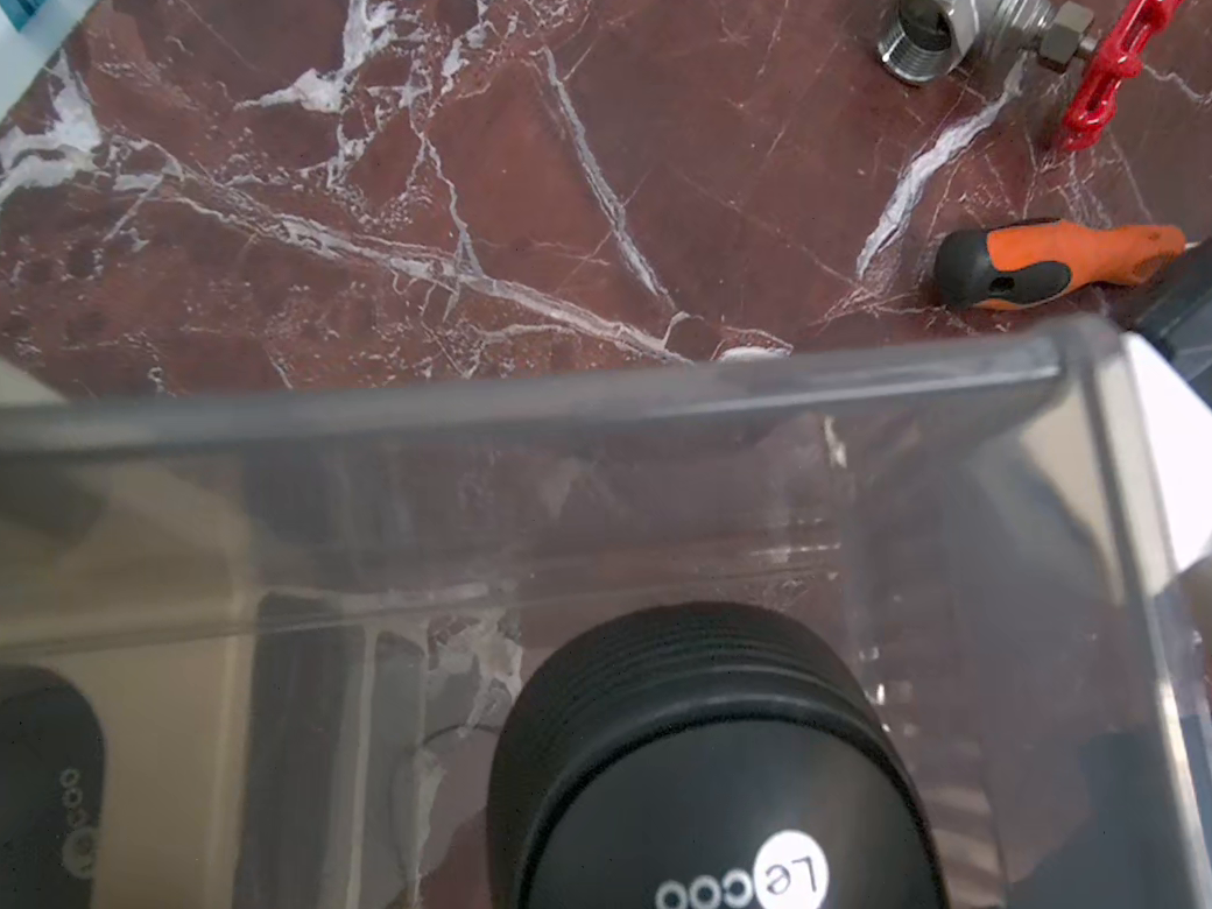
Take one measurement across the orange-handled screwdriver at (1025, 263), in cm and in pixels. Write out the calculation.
Real size ≈ 10.6 cm
Edges: (934, 278), (1184, 238)
Apparent size = sqrt((1184 - 934)^2 + (278 - 238)^2) = 253 px
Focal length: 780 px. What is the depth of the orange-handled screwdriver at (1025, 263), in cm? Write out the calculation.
Depth = focal length * real size / apparent size = 780 * 10.6 / 253 = 32.7 cm
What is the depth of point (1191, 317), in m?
0.100
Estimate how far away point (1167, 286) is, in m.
0.106
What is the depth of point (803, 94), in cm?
33.5
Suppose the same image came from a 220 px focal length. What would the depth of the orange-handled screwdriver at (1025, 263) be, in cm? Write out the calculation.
Depth = focal length * real size / apparent size = 220 * 10.6 / 253 = 9.2 cm
